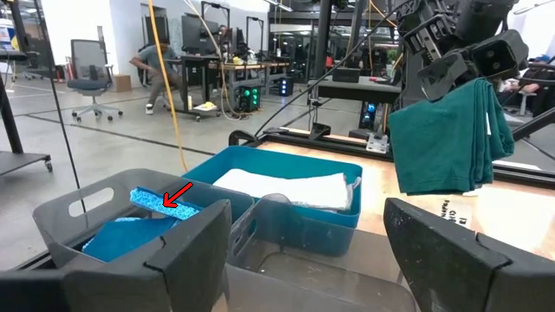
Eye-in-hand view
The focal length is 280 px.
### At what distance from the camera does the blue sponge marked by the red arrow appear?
28.9 centimeters

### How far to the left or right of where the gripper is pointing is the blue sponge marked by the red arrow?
Left: 12.9 centimeters

